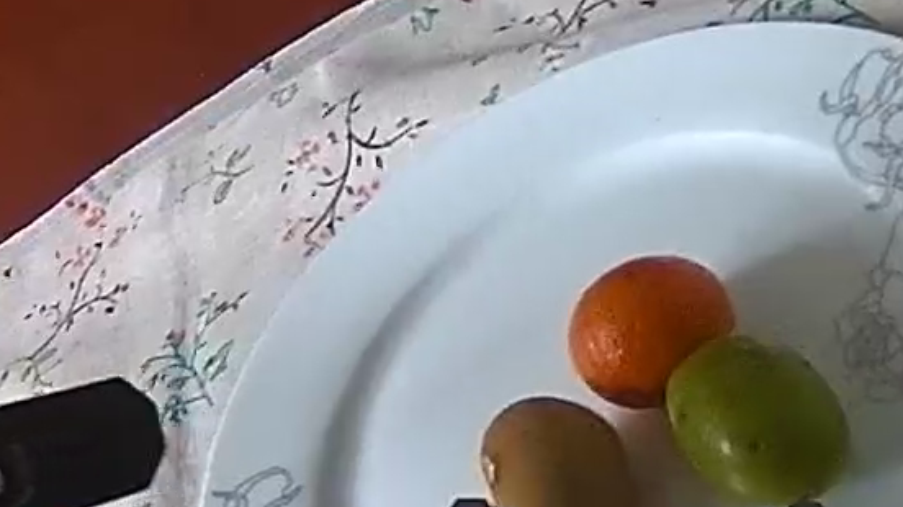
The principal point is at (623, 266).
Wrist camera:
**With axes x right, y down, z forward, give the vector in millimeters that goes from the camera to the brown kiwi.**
(-12, 42, 223)

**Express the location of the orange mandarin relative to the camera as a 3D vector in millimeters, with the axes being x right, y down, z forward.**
(5, 15, 229)

